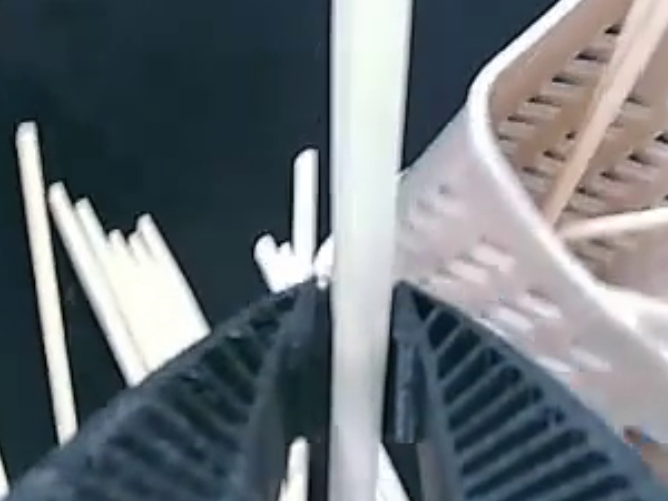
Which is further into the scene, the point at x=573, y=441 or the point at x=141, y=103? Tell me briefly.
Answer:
the point at x=141, y=103
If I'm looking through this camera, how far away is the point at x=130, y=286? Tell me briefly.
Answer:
About 0.334 meters.
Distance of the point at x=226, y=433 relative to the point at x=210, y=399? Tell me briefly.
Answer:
Somewhere around 0.007 meters.
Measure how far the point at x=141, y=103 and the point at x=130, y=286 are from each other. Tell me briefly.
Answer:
~0.063 meters
